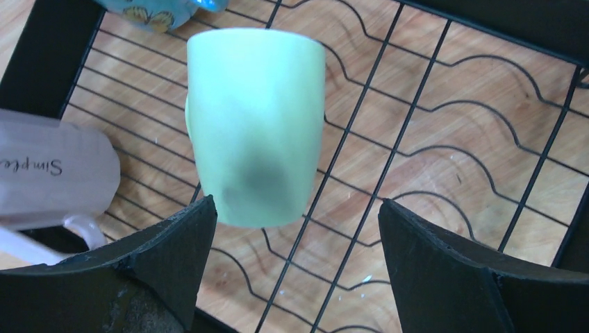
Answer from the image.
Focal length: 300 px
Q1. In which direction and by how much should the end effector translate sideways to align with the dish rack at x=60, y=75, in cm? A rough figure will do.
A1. 21 to the left

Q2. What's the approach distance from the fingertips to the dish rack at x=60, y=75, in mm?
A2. 149

